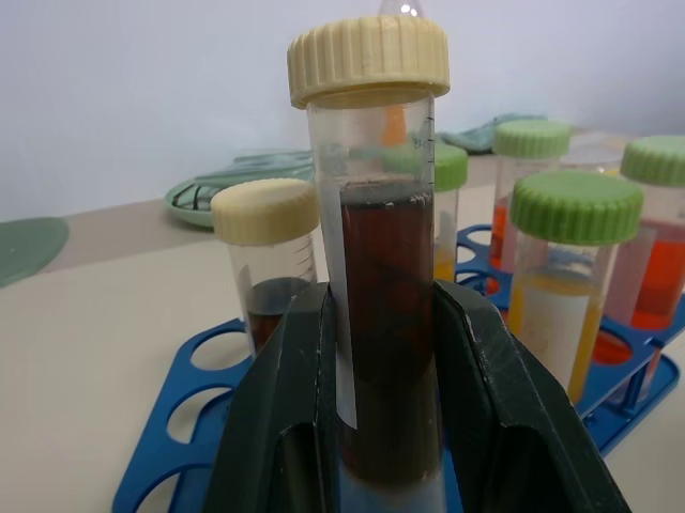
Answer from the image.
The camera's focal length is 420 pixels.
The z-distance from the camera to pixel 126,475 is 13.9 cm.
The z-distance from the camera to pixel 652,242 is 16.7 cm.
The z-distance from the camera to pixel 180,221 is 47.7 cm.
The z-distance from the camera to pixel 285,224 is 13.2 cm.
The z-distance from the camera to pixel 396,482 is 9.7 cm.
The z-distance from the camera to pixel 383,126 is 7.8 cm.
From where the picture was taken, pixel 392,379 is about 8.9 cm away.
